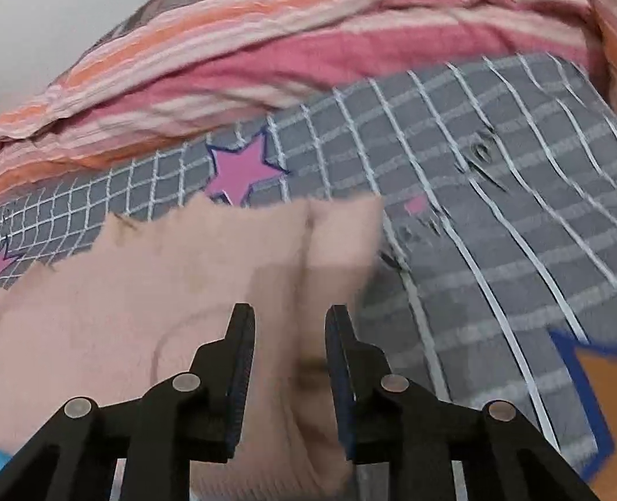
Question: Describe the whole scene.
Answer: A black two-fingered gripper reaches over a plain pinkish-beige item that looks soft and folded or bag-like. It rests on grey fabric with a pale grid of lines and colourful star shapes. Behind it lies bunched fabric with pink, orange and white stripes.

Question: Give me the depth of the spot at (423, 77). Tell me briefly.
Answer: Looks like 13.1 inches.

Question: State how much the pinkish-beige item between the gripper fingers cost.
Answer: Can't tell from the photo

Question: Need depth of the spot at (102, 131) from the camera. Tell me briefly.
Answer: About 18.0 inches.

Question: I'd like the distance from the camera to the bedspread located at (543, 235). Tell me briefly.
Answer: 8.2 inches, roughly.

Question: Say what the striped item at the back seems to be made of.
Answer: Soft woven fabric

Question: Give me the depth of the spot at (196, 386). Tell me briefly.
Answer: Its depth is about 3.0 inches.

